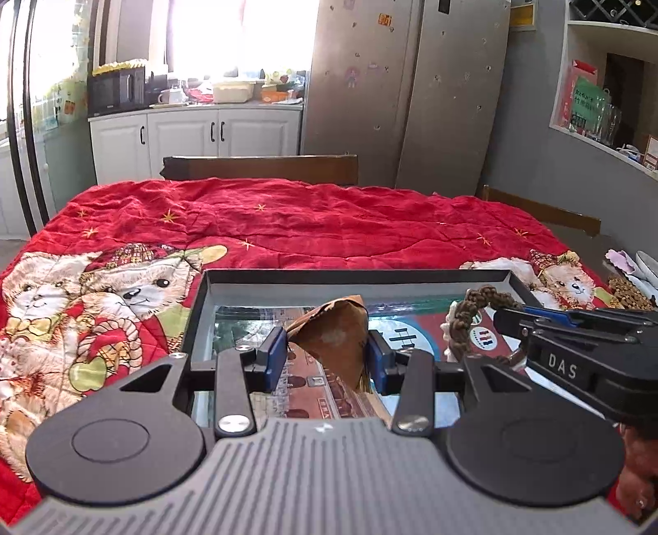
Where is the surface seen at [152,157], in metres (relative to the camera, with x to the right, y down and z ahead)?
(-1.033, -0.618, 1.545)

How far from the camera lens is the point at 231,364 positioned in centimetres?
9.1

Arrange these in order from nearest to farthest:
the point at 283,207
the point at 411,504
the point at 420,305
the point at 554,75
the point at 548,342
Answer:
the point at 411,504 < the point at 548,342 < the point at 420,305 < the point at 283,207 < the point at 554,75

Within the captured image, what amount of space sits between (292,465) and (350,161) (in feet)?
2.285

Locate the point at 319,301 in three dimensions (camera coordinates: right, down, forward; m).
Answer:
(-0.005, 0.035, 0.272)

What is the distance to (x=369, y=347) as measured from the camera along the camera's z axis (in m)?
0.132

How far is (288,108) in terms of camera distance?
1.507 m

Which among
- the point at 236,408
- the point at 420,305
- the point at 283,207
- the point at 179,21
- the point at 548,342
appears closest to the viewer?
the point at 236,408

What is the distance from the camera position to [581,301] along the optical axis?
32.6 cm

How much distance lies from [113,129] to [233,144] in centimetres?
81.2

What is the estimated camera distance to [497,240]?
1.457 feet

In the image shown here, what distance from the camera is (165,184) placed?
471 mm

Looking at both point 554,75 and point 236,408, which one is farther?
point 554,75

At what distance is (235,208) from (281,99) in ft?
4.789

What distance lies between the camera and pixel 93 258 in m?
0.294

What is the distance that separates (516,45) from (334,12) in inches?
36.50

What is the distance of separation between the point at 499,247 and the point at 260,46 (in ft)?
6.527

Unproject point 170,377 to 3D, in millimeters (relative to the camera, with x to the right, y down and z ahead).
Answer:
(-45, 34, 76)

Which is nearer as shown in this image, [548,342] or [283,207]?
[548,342]

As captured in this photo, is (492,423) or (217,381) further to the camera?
(217,381)

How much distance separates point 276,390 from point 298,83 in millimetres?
1789

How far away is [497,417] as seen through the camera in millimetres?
56

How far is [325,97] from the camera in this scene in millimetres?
1169
